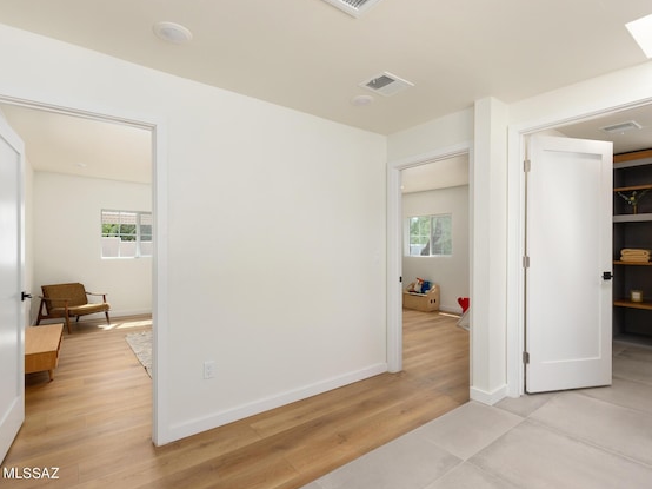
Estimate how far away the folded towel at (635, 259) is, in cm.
440.8
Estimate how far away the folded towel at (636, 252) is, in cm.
443.0
